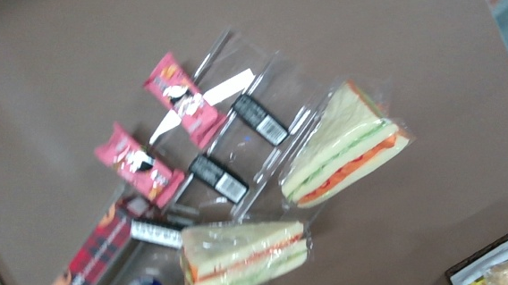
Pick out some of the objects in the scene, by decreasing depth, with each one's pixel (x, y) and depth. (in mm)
clear plastic tray: [292, 97], 542 mm
clear plastic tray: [232, 62], 530 mm
pink snack packet: [122, 153], 470 mm
pink snack packet: [168, 81], 464 mm
wrapped sandwich: [351, 139], 318 mm

